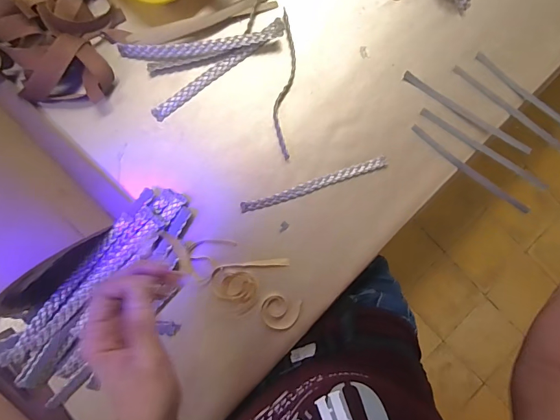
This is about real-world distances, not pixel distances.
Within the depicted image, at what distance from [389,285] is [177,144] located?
0.34m

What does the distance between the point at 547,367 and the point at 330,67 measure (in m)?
0.37

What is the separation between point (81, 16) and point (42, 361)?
34.9 cm

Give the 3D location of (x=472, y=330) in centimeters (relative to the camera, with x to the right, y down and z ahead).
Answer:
(59.7, 37.6, 115.8)

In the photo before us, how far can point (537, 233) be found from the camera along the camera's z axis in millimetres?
1158

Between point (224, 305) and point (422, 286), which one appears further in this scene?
point (422, 286)

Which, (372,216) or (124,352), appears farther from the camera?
(372,216)

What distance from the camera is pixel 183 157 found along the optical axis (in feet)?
1.39

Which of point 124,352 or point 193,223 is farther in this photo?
point 193,223

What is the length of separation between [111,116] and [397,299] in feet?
1.36

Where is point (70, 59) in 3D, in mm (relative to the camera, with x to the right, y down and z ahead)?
(-202, -145, 380)

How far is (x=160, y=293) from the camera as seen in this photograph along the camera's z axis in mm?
284

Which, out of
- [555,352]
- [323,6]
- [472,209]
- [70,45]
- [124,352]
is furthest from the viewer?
[472,209]

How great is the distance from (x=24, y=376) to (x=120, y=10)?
38.3 centimetres

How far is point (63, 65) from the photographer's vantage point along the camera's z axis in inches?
14.93

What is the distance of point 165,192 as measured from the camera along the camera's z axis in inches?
16.34

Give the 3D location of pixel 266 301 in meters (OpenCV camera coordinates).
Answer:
(-0.015, 0.102, 0.425)

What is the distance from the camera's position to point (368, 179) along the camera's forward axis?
43.4 cm

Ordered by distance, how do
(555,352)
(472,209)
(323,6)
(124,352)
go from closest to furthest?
(124,352) → (555,352) → (323,6) → (472,209)

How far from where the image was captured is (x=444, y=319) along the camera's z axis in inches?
45.12

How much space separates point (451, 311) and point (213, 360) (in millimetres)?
943

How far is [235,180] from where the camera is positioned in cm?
42.6

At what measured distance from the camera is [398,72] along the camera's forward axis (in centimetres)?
43.5
